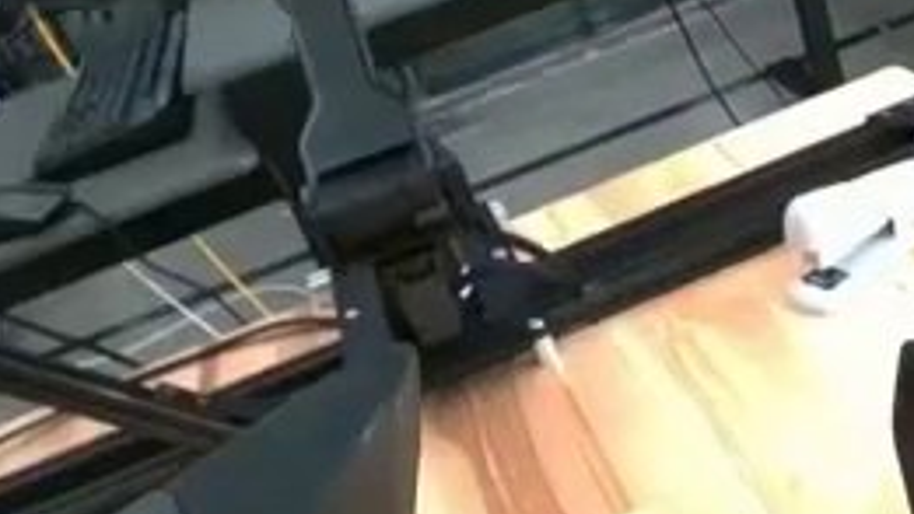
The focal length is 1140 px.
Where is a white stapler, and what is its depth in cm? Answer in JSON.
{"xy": [859, 222], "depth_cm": 65.6}
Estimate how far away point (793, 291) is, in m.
0.659
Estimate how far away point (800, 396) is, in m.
0.584
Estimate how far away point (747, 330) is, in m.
0.649
